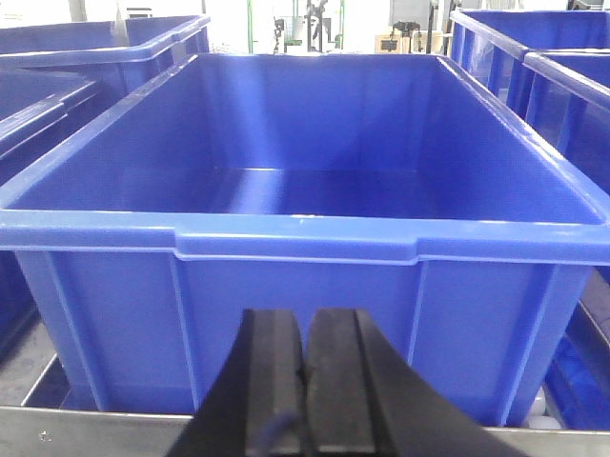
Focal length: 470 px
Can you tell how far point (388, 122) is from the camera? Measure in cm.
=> 68.3
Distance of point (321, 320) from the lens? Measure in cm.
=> 10.4
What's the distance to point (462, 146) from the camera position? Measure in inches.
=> 19.8
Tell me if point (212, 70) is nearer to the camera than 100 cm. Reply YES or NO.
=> YES
